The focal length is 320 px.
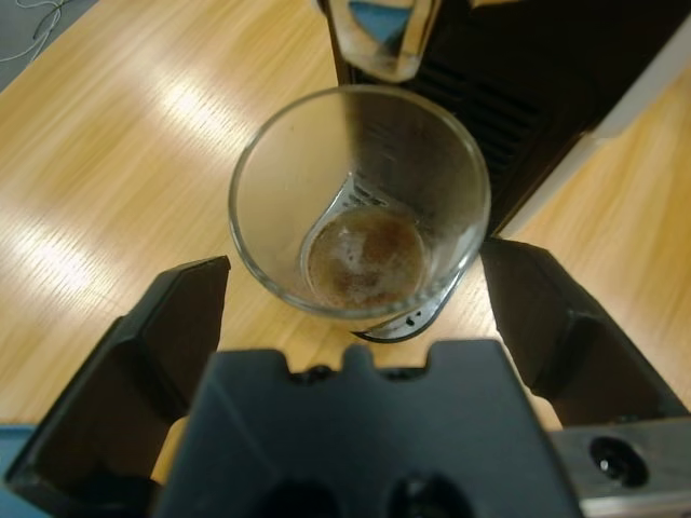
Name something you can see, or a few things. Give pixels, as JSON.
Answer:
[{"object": "glass", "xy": [361, 201]}]

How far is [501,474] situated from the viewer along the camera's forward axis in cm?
4.0

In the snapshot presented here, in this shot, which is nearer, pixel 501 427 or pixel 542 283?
pixel 501 427

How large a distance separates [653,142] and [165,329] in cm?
29.0

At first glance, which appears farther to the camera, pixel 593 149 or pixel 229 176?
pixel 229 176

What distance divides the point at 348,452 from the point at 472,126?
4.09 inches

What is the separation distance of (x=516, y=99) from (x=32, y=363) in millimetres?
285

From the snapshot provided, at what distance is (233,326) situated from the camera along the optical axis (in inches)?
7.55

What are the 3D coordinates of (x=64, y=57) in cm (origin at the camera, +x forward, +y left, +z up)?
(26.4, 24.8, 19.1)

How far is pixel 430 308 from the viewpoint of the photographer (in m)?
0.160

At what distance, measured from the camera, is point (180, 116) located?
237mm

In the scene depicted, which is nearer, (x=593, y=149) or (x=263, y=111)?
(x=593, y=149)

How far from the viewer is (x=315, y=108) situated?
9.7 centimetres

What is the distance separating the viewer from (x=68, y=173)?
9.08 inches

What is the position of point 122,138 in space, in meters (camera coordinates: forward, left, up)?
(0.235, 0.170, 0.105)

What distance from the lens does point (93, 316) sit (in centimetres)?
20.0

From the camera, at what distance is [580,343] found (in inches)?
2.94

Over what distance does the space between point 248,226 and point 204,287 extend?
2.7cm
